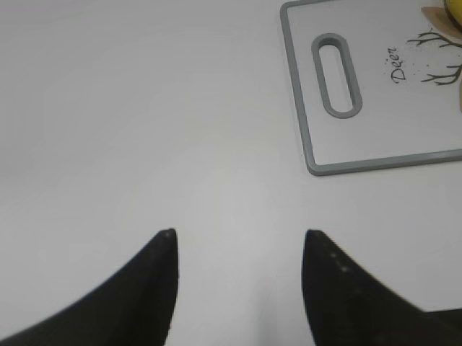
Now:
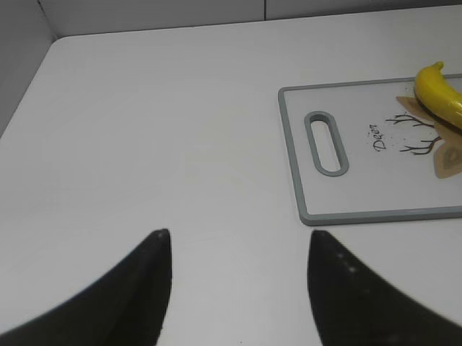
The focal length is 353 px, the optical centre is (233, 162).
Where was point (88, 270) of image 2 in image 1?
[91, 234]
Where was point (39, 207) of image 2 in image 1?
[29, 169]
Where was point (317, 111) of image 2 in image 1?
[327, 33]
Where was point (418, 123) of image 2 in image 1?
[445, 43]
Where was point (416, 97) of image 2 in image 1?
[446, 7]
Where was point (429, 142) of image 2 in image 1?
[457, 68]
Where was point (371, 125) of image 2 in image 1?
[390, 49]
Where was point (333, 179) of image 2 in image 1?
[343, 122]
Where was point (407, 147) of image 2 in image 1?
[430, 75]
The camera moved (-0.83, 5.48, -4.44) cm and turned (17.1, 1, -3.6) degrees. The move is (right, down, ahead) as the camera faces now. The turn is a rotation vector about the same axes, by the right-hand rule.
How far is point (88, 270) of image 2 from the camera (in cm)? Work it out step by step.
Match in image 1: (91, 234)
Lens distortion: small
With the camera's turn undone = (91, 234) rotated by (-17.1, -1, 3.6) degrees = (59, 345)
Disparity in y = 345 - 270 = 75 px
Pixels from centre = 345 - 162 = 183 px
Depth = (focal length · move down - pixels from centre · move ahead) / disparity = (353 · 5.48 - 183 · (-4.44)) / 75 = (1934.44 - (-812.52)) / 75 = 2746.96 / 75 = 36.6 cm
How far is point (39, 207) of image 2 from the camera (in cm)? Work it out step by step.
Match in image 1: (29, 169)
Lens distortion: small
With the camera's turn undone = (29, 169) rotated by (-17.1, -1, 3.6) degrees = (7, 265)
Disparity in y = 265 - 207 = 58 px
Pixels from centre = 265 - 162 = 103 px
Depth = (focal length · move down - pixels from centre · move ahead) / disparity = (353 · 5.48 - 103 · (-4.44)) / 58 = (1934.44 - (-457.32)) / 58 = 2391.76 / 58 = 41.2 cm
